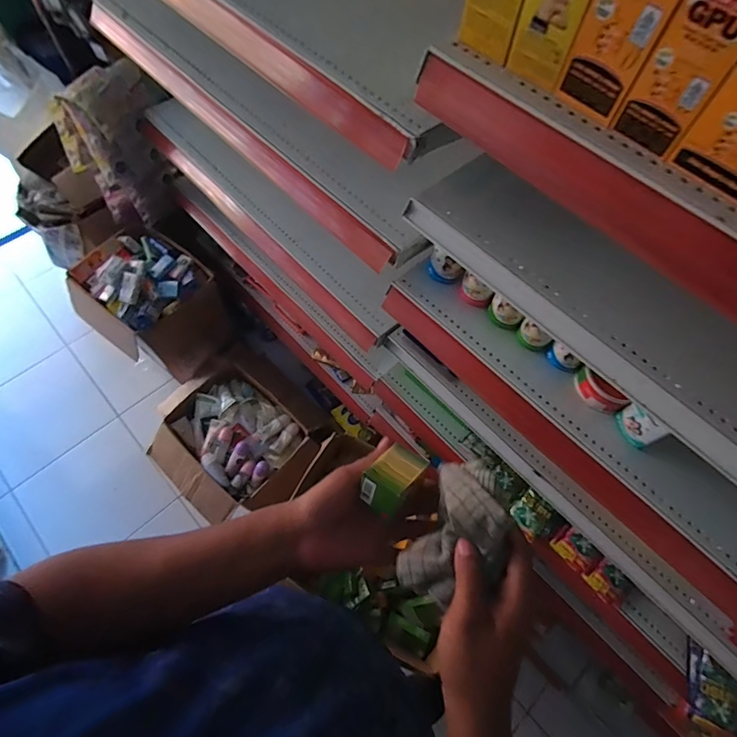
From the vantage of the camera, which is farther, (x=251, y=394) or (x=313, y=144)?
(x=251, y=394)

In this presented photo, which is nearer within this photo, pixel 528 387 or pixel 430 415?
pixel 528 387

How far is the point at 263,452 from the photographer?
4.181 ft

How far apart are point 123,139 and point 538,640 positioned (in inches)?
68.93

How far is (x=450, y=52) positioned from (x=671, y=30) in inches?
6.81

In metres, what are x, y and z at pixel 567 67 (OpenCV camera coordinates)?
(0.153, -0.232, 0.338)

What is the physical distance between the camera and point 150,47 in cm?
84.8

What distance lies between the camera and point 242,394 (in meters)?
1.354

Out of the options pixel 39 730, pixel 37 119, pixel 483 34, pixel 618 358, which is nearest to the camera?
pixel 39 730

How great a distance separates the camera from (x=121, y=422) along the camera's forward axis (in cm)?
159.1

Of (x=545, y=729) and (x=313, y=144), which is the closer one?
(x=313, y=144)

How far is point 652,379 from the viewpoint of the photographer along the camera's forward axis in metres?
0.453

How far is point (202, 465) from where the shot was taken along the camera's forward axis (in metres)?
1.209

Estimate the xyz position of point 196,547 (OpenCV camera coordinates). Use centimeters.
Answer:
(-16.0, 16.7, 40.8)

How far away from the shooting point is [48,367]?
1.719 meters

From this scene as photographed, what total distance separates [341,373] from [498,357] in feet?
2.273

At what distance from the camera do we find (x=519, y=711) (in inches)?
48.96

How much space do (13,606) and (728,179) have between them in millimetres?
604

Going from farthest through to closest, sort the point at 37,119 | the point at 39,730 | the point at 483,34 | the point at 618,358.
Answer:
the point at 37,119, the point at 618,358, the point at 483,34, the point at 39,730

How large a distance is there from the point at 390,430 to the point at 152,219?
3.084ft

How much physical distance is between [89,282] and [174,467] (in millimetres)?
585

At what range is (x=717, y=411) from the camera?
1.391 ft

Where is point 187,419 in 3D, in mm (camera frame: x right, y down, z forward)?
(-541, 151, 1310)
